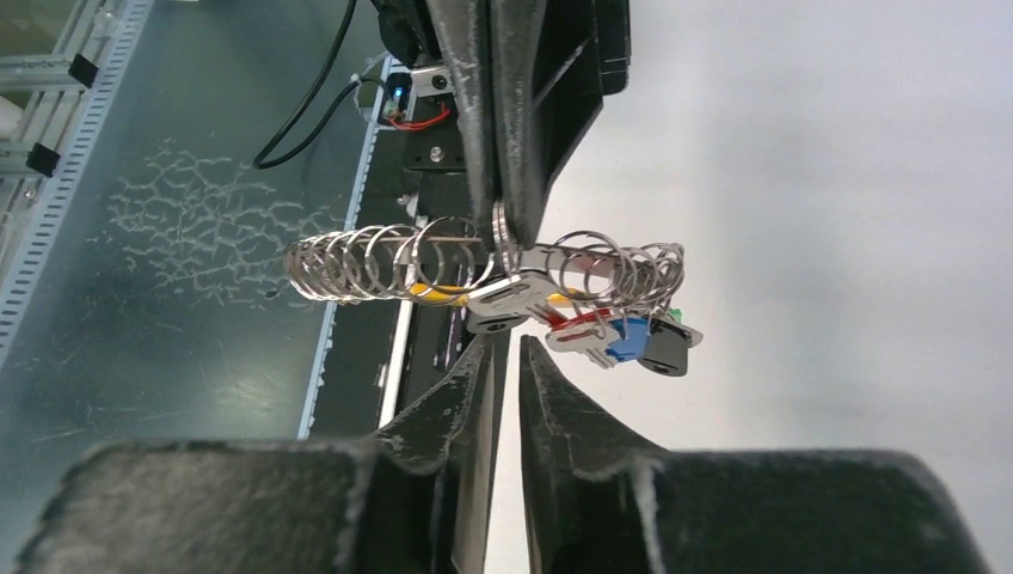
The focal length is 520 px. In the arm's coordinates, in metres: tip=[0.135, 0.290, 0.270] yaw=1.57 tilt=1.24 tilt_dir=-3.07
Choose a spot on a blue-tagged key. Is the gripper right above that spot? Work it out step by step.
Blue-tagged key: at (627, 347)
Going straight down, the gripper lands at: (576, 422)
Offset right in the picture ≈ 0.036 m
Offset up in the picture ≈ 0.005 m
Picture right, in the arm's axes = (cos(yaw), sin(yaw)) = (cos(1.57), sin(1.57)) = (0.001, 1.000)
Picture up, in the arm's axes = (-sin(yaw), cos(yaw)) = (-1.000, 0.001)
Move = offset right · picture right + offset up · picture up = 0.036 · (0.001, 1.000) + 0.005 · (-1.000, 0.001) = (-0.005, 0.036) m
Target = tip + move = (0.135, 0.290) + (-0.005, 0.036) = (0.130, 0.326) m
Length of the move = √((-0.005)² + 0.036²) = 0.036 m
Lined up (within 0.02 m)? 0.036 ≥ 0.02, so no
